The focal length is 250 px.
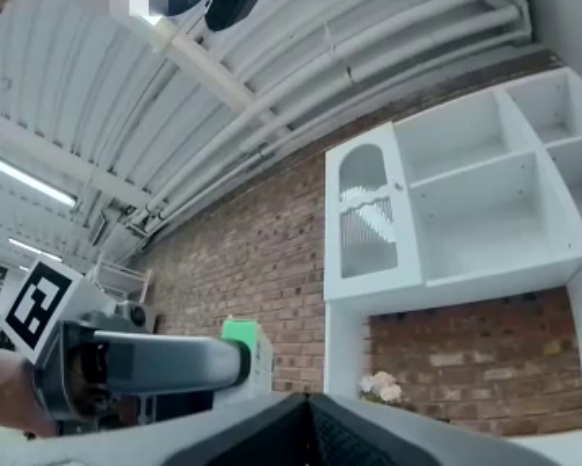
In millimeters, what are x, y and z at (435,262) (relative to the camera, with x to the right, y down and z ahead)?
(521, 97, 799)

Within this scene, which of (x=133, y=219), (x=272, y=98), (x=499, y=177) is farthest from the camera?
(x=133, y=219)

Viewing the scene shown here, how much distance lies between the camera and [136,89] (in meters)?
1.889

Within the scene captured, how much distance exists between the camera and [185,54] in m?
1.478

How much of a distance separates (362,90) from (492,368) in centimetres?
160.9

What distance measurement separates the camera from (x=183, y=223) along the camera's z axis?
288.4 cm

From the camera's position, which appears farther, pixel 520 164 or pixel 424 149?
pixel 424 149

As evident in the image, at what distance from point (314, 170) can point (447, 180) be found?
1.053 metres

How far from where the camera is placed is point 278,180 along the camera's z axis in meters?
1.891

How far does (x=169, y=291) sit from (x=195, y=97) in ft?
6.128

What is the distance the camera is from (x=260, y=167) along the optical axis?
215.1 cm

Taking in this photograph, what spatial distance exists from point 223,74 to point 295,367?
2.011 metres

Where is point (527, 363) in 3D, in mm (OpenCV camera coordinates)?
(734, 388, 505)

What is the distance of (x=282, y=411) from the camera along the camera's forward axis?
0.277 ft

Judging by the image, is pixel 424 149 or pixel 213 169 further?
pixel 213 169

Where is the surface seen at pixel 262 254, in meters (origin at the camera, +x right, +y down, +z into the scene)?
(-0.190, 0.138, 1.625)

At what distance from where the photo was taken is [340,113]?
5.211 ft

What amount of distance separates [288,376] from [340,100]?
167.7 cm

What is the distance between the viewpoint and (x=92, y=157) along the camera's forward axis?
258.4 centimetres

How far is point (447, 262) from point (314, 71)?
4.163ft

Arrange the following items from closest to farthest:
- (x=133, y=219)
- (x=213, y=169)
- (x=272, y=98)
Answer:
(x=272, y=98) → (x=213, y=169) → (x=133, y=219)

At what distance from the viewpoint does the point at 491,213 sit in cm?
73.3

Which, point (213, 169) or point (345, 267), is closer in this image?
point (345, 267)
